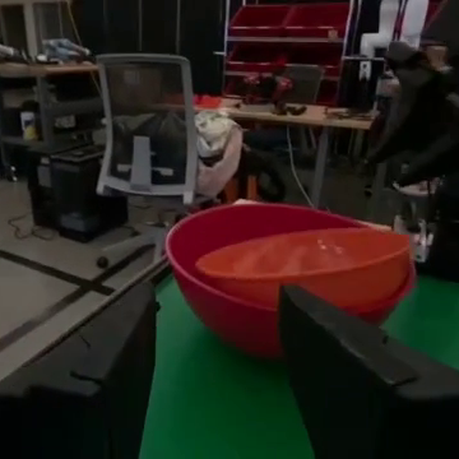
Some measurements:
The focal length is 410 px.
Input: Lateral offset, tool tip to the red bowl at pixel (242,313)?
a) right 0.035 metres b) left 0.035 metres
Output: a) right 0.035 metres
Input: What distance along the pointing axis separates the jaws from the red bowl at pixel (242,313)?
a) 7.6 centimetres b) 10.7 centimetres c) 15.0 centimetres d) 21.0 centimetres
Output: d) 21.0 centimetres
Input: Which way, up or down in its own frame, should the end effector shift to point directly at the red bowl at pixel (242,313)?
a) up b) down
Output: b) down
